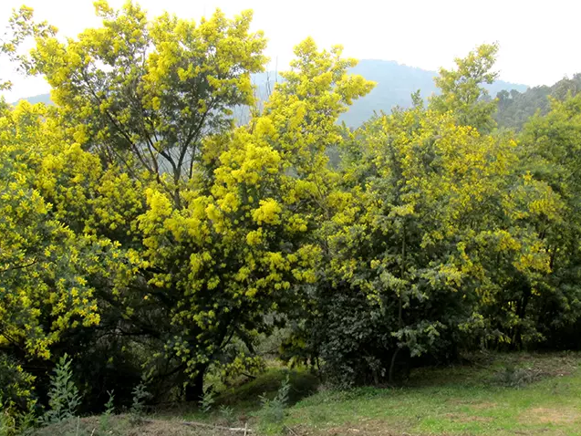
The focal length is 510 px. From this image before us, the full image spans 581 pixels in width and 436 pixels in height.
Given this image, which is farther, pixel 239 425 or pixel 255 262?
pixel 255 262

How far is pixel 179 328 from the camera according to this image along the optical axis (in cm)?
1165

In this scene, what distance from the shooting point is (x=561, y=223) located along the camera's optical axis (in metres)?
14.4

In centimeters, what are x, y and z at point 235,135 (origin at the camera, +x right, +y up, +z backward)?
(-136, 205, -1250)

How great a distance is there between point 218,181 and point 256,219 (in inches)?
66.6

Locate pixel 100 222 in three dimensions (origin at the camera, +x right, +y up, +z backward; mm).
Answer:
(-4169, -90, -10942)

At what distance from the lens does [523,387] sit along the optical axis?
33.2 ft

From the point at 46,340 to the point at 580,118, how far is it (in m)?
16.4

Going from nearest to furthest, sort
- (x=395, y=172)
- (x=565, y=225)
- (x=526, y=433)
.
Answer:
1. (x=526, y=433)
2. (x=395, y=172)
3. (x=565, y=225)

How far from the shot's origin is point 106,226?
1130 centimetres

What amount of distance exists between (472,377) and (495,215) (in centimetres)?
360

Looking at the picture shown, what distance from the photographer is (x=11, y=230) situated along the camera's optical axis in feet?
24.1

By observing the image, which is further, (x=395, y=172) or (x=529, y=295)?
(x=529, y=295)

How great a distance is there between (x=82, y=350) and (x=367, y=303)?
6529 mm

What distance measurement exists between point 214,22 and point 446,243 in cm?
765

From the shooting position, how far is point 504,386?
10.3 m

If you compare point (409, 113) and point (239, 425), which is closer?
point (239, 425)

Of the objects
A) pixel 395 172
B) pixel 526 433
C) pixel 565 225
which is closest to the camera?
pixel 526 433

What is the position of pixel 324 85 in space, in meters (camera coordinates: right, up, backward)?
(0.85, 3.36, -12.87)

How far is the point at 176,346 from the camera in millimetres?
10847

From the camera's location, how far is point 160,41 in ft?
40.8

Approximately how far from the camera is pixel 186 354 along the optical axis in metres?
11.2

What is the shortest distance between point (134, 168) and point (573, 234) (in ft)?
41.6
